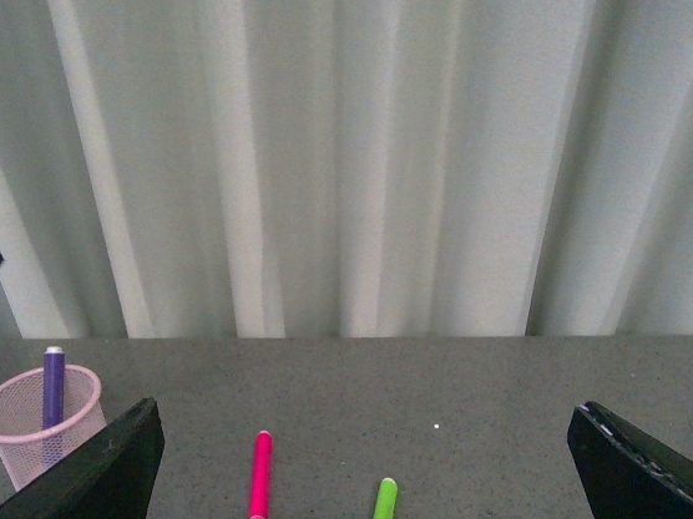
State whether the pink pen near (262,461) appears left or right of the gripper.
I'm going with left.
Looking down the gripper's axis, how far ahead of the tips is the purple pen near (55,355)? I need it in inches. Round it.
Around 11 in to go.
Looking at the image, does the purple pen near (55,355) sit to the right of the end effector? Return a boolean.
False
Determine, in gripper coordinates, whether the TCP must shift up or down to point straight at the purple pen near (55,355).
The gripper should go down.
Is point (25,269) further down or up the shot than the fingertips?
In the shot, point (25,269) appears further up.
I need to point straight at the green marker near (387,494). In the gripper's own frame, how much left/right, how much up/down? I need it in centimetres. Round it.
Move 5 cm right and 27 cm down.
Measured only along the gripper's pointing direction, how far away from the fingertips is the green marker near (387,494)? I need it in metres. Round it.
0.20 m.
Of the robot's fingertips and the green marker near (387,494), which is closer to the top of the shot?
The robot's fingertips are closer to the top edge than the green marker near (387,494).
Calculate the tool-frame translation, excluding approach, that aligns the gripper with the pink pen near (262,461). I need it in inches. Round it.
Shift 2 in left and 11 in down.
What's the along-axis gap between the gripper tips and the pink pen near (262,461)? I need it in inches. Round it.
Roughly 9 in.
